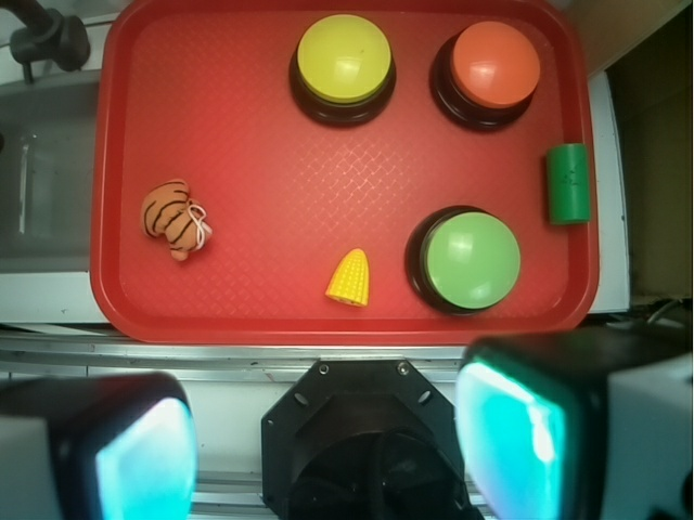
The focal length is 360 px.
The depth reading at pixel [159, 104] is 293 mm.
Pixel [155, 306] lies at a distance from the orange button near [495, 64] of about 327 mm.
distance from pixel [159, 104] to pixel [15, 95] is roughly 143 mm
